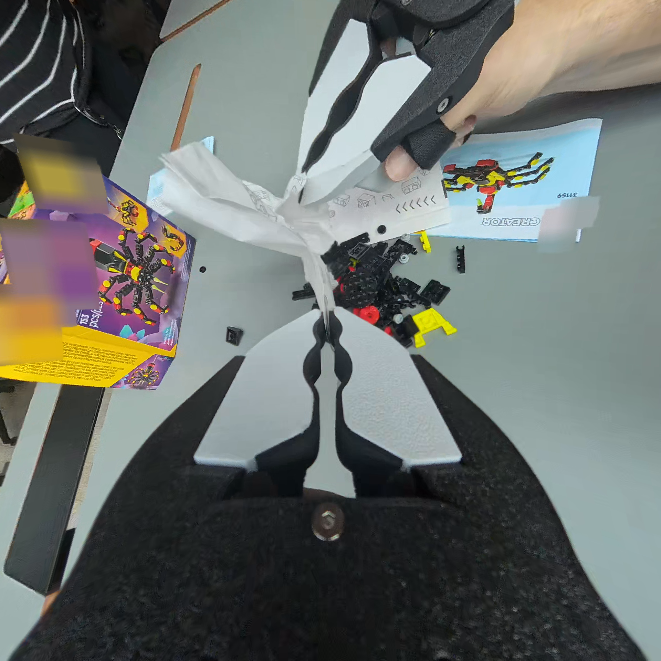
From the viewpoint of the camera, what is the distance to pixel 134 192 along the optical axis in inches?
18.01

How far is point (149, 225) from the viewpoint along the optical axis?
0.299 meters

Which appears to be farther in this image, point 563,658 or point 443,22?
point 443,22

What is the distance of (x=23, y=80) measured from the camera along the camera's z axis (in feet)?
1.675

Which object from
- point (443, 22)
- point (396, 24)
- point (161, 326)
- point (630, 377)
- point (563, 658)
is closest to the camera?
point (563, 658)

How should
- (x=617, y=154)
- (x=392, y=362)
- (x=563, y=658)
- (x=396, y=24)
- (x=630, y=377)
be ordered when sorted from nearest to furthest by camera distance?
(x=563, y=658), (x=392, y=362), (x=396, y=24), (x=630, y=377), (x=617, y=154)

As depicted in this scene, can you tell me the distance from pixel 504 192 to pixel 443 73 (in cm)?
13.2

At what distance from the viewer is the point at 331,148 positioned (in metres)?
0.157

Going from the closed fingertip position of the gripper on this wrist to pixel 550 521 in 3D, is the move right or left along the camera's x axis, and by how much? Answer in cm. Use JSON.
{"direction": "right", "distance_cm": 4.3}

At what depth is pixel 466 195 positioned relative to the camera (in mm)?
234

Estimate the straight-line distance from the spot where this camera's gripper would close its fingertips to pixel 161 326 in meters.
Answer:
0.242

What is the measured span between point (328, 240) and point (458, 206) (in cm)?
11.9

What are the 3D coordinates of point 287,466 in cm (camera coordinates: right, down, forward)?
(-1.1, 3.4, 6.9)

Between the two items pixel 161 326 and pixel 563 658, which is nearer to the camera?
pixel 563 658

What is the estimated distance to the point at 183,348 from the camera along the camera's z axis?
12.26 inches

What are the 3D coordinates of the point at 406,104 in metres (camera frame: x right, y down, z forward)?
(0.037, -0.110, 0.134)

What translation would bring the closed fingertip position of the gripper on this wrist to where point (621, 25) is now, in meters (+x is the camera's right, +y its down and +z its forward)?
(0.154, -0.152, 0.003)

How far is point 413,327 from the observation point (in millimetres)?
211

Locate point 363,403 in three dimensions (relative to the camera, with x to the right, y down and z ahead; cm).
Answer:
(0.9, 2.0, 7.7)

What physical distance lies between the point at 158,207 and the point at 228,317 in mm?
250

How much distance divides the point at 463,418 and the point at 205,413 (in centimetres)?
6.8

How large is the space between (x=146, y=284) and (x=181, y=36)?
0.636 metres

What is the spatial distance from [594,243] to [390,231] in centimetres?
14.3

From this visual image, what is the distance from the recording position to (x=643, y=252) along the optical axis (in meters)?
0.177

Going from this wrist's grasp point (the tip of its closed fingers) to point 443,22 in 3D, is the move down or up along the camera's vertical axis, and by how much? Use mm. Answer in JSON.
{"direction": "up", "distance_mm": 125}

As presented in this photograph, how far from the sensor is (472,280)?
0.699 ft

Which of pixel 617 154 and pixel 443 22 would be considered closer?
pixel 443 22
